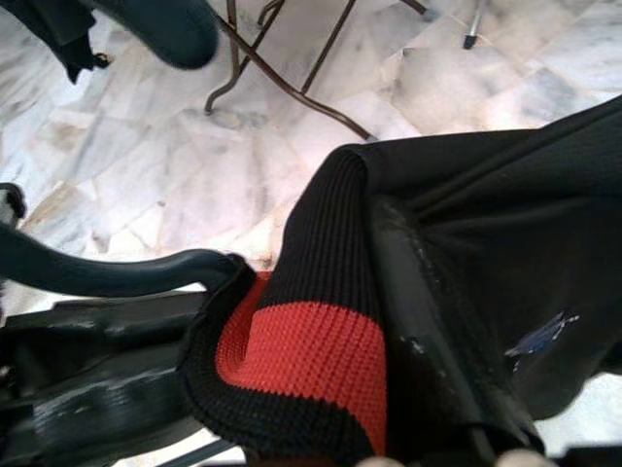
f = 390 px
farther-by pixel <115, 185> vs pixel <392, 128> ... 0.315 metres.
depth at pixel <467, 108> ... 0.927 metres.
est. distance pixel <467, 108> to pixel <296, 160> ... 0.439 metres.
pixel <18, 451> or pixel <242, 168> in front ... Pixel <18, 451>.
